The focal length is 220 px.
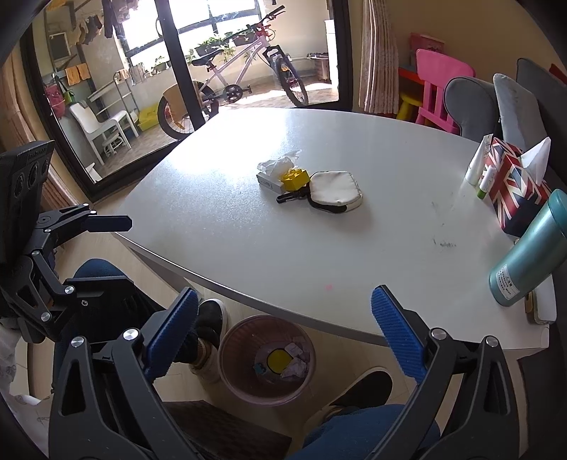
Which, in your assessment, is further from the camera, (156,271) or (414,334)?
(156,271)

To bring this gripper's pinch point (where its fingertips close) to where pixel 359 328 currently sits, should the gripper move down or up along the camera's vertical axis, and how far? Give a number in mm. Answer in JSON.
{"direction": "down", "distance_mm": 66}

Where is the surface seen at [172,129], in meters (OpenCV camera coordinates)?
(-0.879, -0.793, 1.435)

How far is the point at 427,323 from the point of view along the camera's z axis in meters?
0.185

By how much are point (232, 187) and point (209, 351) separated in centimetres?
46.3

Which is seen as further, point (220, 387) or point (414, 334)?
point (220, 387)

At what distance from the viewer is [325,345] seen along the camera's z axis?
582 mm

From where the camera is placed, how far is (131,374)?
45 mm

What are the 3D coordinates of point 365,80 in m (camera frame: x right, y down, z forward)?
(0.536, -0.980, 1.114)

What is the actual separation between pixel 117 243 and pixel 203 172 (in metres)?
1.002

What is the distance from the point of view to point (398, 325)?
0.079 meters

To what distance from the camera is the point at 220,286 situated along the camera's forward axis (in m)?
0.258

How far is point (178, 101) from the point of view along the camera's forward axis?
127.3 centimetres

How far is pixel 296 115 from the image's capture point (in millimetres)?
540

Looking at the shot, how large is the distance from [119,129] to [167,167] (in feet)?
7.507

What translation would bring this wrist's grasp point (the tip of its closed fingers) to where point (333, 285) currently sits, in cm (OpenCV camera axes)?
(5.5, 2.7, 10.6)

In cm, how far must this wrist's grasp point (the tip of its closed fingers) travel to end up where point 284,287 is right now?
11.8

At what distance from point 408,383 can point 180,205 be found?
761 millimetres

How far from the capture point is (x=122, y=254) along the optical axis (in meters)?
0.936

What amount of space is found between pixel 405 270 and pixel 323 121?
41.9cm

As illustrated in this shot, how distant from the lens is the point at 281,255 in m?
0.272

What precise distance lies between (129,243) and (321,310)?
14.43 inches

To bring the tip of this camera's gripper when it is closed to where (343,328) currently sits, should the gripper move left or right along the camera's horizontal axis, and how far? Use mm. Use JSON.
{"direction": "right", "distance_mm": 62}

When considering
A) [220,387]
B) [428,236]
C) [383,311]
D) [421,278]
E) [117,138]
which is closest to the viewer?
[383,311]

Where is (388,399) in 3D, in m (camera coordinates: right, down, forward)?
(0.306, 0.493, 0.432)

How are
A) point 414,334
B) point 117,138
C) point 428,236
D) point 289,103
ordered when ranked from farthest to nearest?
point 117,138 > point 289,103 > point 428,236 > point 414,334

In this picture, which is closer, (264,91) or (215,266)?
(215,266)
